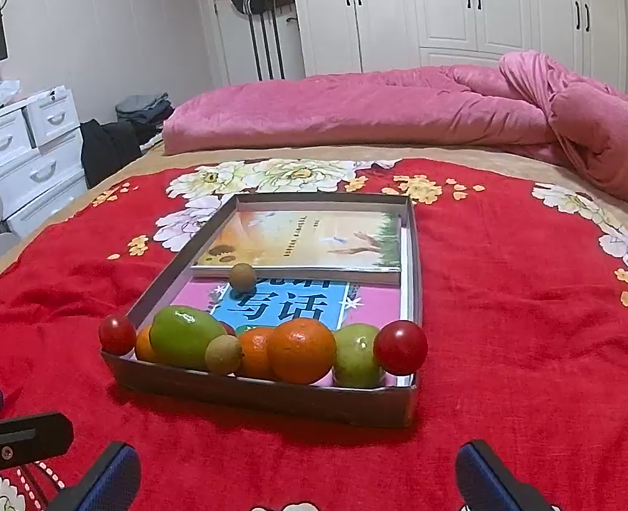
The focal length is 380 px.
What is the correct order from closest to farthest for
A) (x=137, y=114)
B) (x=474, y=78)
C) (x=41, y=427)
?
1. (x=41, y=427)
2. (x=474, y=78)
3. (x=137, y=114)

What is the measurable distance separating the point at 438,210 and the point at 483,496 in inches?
16.03

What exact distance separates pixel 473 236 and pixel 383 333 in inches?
9.36

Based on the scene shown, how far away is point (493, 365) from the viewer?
243 mm

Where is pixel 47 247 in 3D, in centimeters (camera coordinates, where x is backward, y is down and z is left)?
(-47.6, -3.2, 39.8)

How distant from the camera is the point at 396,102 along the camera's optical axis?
31.20 inches

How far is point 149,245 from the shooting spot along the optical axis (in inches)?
17.21

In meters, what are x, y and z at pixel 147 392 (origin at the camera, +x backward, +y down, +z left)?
(-0.250, 0.097, 0.123)

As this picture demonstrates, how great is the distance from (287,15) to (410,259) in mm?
3309

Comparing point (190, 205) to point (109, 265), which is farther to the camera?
point (190, 205)

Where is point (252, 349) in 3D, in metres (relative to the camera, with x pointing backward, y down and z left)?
(-0.230, 0.058, 0.039)

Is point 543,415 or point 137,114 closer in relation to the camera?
point 543,415

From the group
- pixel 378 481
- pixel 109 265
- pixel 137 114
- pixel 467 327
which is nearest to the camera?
pixel 378 481

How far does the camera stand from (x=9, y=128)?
1066mm

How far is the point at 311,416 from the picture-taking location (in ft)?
0.728

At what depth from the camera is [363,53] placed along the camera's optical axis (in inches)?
95.67

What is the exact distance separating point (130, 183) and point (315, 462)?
2.162ft

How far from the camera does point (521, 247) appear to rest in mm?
366

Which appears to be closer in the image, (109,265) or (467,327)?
(467,327)

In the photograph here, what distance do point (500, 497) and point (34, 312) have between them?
475 mm

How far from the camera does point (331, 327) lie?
0.296 m

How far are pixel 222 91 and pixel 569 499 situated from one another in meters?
1.088

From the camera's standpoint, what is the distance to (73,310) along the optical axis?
36.2 centimetres
